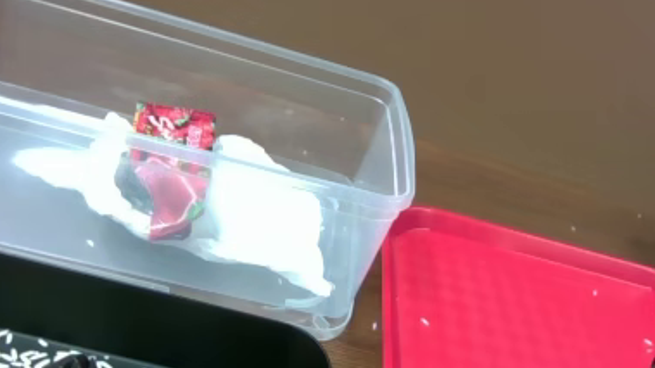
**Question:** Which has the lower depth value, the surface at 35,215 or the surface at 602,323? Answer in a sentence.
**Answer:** Measured from the camera, the closer of the surface at 35,215 and the surface at 602,323 is the surface at 35,215.

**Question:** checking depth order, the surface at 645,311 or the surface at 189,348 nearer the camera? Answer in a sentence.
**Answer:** Between the surface at 645,311 and the surface at 189,348, the one more in the foreground is the surface at 189,348.

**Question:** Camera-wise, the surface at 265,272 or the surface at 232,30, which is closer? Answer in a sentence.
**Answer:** Of the surface at 232,30 and the surface at 265,272, the one nearer the lens is the surface at 265,272.

